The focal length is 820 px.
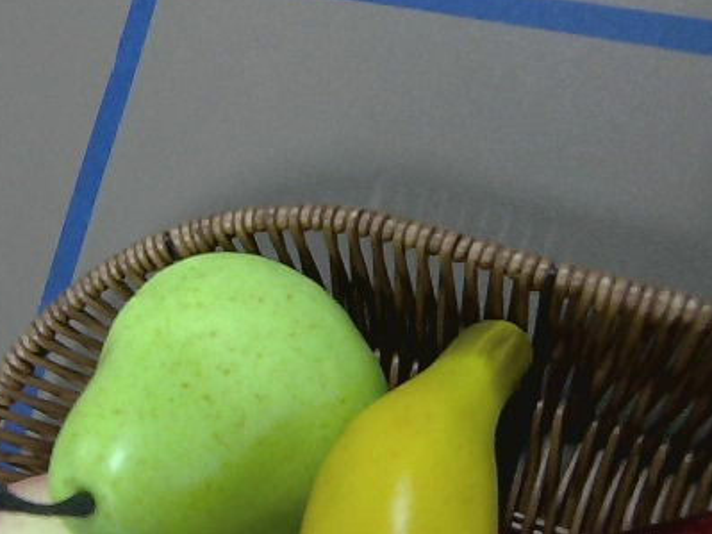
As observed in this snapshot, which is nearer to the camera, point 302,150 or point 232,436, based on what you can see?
point 232,436

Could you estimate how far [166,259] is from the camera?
227 mm

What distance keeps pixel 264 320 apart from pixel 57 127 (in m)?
0.150

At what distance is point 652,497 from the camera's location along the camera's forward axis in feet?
0.716

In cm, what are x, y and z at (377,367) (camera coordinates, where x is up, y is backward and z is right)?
(-2.4, -20.3, 0.5)

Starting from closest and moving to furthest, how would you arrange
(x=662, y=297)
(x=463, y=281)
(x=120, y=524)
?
(x=120, y=524), (x=662, y=297), (x=463, y=281)

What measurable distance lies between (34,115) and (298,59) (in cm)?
10.3

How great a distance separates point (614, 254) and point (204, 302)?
11.6 cm

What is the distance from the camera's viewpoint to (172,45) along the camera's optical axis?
280 mm

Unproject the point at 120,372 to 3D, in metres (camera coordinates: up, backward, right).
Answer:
(-0.022, -0.173, -0.050)

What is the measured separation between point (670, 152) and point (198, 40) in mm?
155

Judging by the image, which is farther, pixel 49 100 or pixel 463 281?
pixel 49 100

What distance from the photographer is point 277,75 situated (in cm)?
26.7

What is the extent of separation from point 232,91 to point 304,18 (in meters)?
0.034

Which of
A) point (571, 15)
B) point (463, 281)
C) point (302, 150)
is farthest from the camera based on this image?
point (302, 150)

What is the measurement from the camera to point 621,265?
231 mm

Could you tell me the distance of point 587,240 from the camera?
23.4 cm

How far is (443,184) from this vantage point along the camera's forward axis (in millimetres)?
248

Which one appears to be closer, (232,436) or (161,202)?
(232,436)

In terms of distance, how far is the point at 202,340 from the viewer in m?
0.179

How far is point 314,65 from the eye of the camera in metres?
0.264

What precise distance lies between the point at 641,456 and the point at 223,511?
0.366 ft

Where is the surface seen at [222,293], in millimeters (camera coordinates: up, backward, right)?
(-6, -189, -31)
